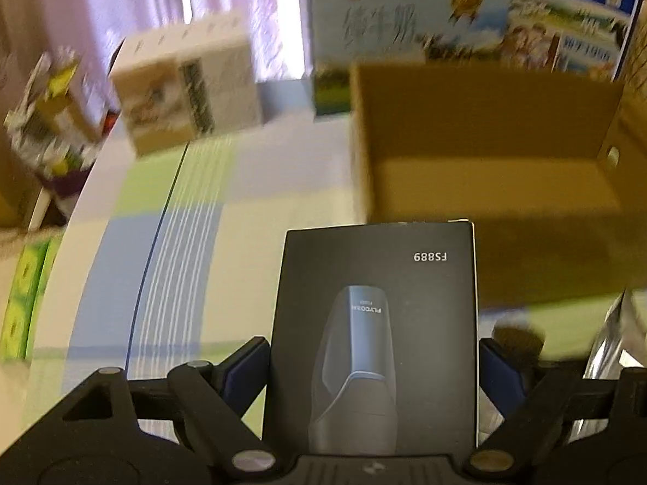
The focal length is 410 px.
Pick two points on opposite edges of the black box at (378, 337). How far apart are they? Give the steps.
Physical span ≈ 7.3 cm
Edge pixels: (273, 331), (476, 343)
Apparent span = √((476 - 273)² + (343 - 331)²) = 203 px
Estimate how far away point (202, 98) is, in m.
0.447
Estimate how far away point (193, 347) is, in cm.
31.7
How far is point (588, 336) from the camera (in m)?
0.330
